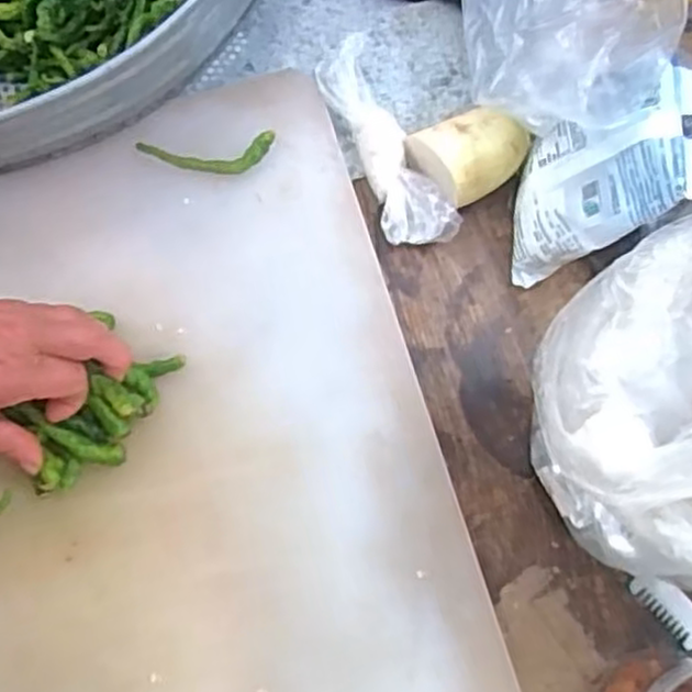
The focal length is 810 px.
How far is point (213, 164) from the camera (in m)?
0.564
